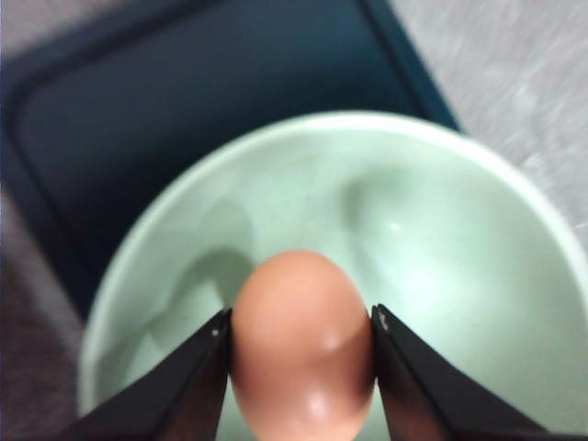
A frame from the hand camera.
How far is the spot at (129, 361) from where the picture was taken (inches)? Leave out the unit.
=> 4.7
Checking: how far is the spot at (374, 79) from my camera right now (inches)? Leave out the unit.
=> 6.7
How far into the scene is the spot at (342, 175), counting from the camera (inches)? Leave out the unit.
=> 5.9
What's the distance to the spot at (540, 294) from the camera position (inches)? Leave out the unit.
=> 4.8
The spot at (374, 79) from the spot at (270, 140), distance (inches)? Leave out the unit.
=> 3.2
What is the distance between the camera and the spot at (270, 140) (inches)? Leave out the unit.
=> 4.2
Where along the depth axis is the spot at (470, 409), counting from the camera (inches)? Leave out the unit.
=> 2.9
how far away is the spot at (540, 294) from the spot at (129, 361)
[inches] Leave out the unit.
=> 4.7
